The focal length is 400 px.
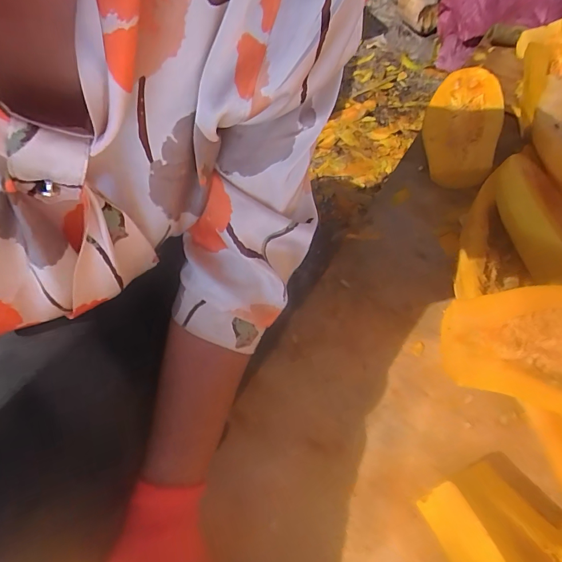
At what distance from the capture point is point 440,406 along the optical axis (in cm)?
38.6

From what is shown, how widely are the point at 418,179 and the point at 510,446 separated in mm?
358

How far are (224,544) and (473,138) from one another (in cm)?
54.4

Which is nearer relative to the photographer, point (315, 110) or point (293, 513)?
point (315, 110)

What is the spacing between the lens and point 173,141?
22.3 centimetres

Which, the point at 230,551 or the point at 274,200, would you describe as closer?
the point at 274,200

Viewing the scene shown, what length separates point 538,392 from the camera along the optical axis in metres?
0.284

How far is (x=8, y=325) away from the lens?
0.825 ft

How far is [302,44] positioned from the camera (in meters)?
0.184

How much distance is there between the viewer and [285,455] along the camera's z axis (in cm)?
36.4

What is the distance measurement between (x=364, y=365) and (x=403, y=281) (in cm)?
12.2

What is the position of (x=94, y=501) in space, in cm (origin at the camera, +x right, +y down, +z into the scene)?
(-11.3, 13.3, 24.1)

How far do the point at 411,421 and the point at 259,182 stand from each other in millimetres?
272

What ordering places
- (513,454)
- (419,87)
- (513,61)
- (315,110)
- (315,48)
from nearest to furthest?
1. (315,48)
2. (315,110)
3. (513,454)
4. (513,61)
5. (419,87)

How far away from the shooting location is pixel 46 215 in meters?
0.224

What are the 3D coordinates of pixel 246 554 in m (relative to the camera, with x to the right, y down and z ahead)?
(-0.028, 0.224, 0.325)

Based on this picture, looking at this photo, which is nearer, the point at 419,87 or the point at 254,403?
the point at 254,403

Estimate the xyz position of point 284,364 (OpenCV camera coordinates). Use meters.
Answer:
(0.004, 0.086, 0.409)

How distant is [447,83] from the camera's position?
58.3 centimetres

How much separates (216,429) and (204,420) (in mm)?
13

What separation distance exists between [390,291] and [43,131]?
38.0 centimetres

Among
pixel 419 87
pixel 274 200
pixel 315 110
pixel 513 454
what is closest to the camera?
pixel 315 110

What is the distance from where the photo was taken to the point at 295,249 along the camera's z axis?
1.015ft
